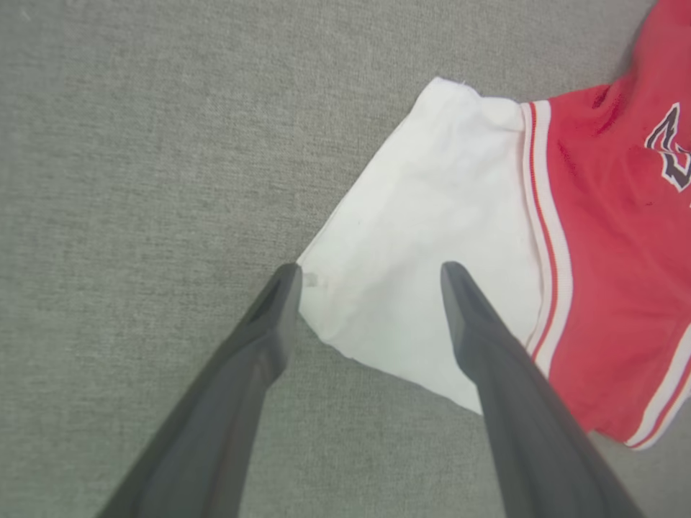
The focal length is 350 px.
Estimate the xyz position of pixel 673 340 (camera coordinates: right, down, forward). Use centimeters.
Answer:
(17.7, 4.5, 16.9)

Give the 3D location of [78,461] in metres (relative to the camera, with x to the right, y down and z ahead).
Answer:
(-0.097, 0.073, 0.134)

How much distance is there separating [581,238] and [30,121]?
0.809ft

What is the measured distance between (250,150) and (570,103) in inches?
6.64

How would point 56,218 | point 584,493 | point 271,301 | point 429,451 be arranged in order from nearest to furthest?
1. point 584,493
2. point 271,301
3. point 56,218
4. point 429,451

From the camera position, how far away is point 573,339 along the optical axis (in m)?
0.164

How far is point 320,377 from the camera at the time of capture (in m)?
0.151

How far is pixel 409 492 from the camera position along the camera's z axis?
0.157 m

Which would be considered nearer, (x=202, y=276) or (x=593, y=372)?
(x=202, y=276)

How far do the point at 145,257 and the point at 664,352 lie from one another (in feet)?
0.831

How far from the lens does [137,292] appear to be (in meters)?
0.140

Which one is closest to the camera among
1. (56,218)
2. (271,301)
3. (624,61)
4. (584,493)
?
(584,493)

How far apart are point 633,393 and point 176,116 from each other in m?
0.254

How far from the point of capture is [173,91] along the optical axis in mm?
151

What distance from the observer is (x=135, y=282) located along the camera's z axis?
140mm

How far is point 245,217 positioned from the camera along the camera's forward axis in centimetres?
14.9

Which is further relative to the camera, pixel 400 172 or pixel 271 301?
pixel 400 172

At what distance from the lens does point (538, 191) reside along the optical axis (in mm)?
165

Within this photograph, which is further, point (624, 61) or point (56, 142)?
point (624, 61)

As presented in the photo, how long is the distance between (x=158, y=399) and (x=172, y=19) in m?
0.159

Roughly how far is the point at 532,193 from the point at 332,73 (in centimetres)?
11.3

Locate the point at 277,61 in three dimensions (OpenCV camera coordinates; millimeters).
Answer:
(-31, -90, 160)

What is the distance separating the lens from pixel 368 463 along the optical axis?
15.4cm
